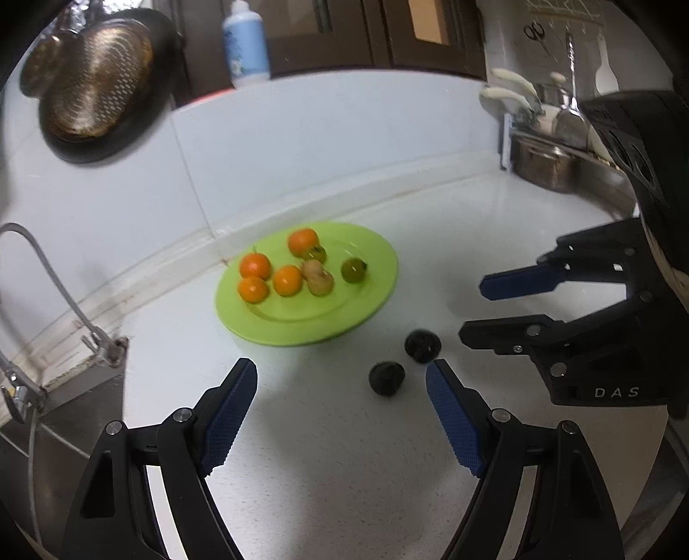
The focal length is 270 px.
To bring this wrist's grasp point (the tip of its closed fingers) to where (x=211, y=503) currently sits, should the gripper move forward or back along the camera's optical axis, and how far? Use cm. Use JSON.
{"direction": "back", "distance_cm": 8.8}

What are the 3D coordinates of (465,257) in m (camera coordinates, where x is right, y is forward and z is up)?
(0.158, 0.309, 0.044)

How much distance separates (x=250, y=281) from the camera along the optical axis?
28.1cm

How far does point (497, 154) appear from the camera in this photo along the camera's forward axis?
54.3 centimetres

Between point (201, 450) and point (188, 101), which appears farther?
point (188, 101)

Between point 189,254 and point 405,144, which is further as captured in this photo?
point 405,144

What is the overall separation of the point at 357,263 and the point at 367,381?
128 millimetres

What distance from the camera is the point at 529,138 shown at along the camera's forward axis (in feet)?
1.426

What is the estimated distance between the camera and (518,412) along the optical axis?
159mm

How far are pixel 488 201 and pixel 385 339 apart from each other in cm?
37.1

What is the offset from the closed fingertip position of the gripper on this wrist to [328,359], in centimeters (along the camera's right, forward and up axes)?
(-1.1, 9.9, -2.5)

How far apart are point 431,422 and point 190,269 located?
14.73 inches

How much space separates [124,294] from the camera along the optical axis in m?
0.314

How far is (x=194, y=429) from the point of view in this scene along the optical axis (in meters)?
0.067

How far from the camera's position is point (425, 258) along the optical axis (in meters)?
0.319

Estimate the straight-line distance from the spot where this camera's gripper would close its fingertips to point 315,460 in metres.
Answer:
0.094

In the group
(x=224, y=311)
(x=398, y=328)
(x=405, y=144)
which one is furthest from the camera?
(x=405, y=144)

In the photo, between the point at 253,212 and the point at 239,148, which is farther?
the point at 253,212

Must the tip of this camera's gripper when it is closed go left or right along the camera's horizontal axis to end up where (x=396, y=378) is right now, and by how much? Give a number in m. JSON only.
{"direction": "right", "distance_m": 0.041}

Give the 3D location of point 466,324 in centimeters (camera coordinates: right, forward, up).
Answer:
(6.8, 13.2, -1.7)

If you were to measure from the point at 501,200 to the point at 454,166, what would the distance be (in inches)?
5.24

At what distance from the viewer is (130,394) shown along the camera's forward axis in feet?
0.703

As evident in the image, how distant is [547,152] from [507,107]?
0.194 metres

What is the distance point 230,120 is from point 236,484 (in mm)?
405

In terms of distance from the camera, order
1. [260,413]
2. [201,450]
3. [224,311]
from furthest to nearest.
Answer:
[224,311], [260,413], [201,450]

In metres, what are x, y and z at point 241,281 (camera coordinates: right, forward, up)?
(-0.112, 0.284, 0.013)

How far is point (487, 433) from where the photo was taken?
0.064 metres
